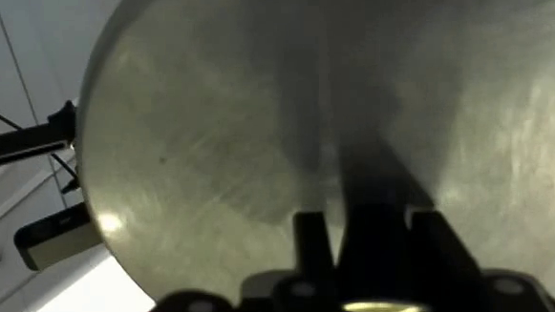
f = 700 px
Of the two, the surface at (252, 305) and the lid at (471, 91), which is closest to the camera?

surface at (252, 305)

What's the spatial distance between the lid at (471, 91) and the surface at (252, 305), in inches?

2.6

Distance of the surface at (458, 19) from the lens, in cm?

14.2

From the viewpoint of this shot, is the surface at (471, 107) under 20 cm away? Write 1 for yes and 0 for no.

1

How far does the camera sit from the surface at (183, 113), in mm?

156

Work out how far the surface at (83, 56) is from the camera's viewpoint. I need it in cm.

123.7

